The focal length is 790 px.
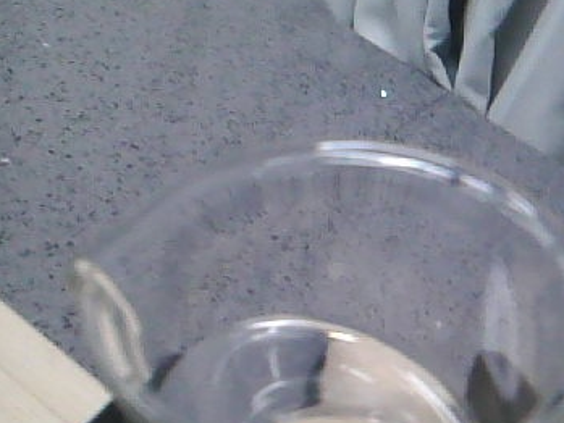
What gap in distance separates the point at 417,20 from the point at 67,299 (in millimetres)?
300

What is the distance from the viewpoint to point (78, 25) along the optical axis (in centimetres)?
43.5

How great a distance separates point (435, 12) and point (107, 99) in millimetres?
210

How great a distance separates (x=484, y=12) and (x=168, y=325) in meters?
0.382

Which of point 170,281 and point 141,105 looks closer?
point 170,281

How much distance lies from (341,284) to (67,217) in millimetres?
210

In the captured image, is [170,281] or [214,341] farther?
[170,281]

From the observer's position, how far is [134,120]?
38.8 centimetres

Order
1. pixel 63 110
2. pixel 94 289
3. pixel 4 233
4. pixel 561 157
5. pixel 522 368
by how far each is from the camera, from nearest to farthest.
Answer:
pixel 522 368, pixel 94 289, pixel 4 233, pixel 63 110, pixel 561 157

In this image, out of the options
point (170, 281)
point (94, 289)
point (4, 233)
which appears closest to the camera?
point (94, 289)

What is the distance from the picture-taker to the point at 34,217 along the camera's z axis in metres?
0.322

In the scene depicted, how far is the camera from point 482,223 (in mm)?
169

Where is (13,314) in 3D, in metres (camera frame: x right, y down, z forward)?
(-0.086, 0.033, 0.263)

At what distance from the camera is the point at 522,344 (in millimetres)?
119

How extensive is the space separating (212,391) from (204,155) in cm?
27.8

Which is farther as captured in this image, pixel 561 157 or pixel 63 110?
pixel 561 157

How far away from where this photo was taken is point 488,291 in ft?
0.542

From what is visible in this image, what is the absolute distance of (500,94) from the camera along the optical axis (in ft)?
1.609

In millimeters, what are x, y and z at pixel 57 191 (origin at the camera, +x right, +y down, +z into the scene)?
(-93, -8, 337)

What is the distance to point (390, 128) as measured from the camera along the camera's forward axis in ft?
1.481

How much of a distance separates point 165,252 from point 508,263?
0.324 ft

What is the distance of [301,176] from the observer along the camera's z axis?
0.732ft

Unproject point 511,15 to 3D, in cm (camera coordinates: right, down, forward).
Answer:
(13.6, -11.7, 46.1)
